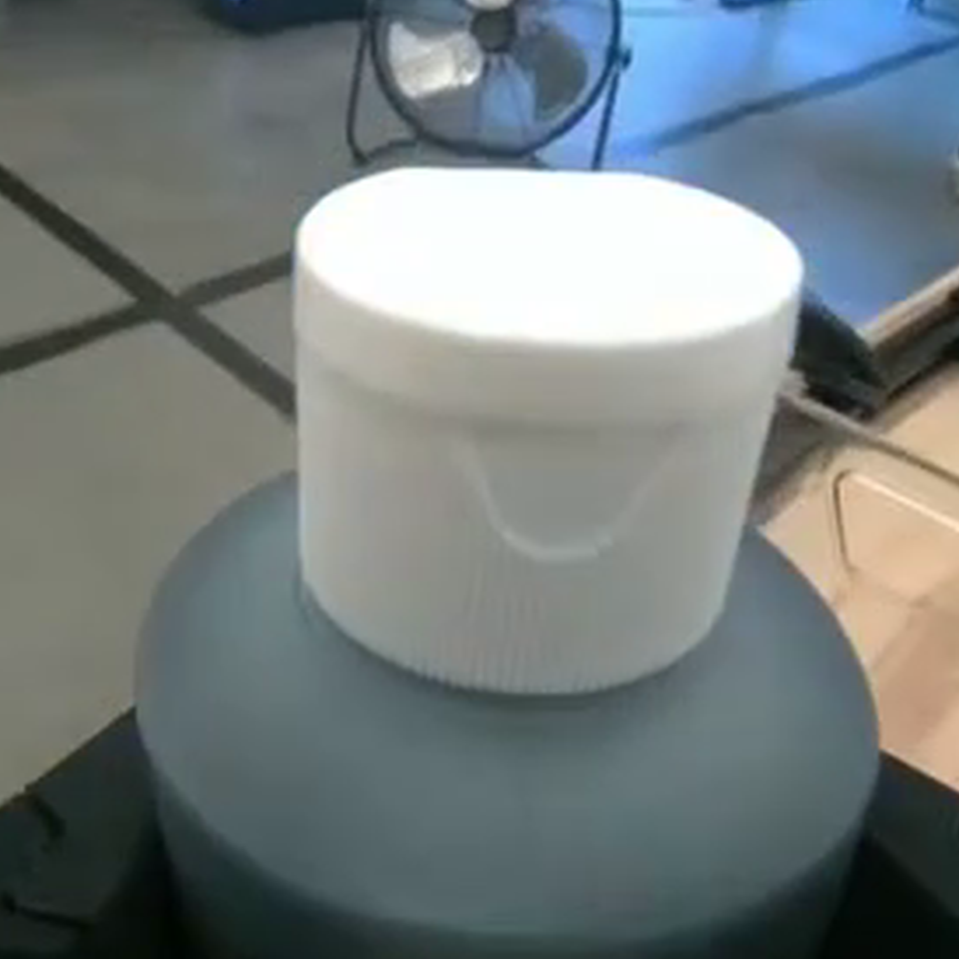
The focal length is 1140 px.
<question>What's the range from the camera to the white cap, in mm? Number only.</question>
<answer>60</answer>
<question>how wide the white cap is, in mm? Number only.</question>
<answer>27</answer>
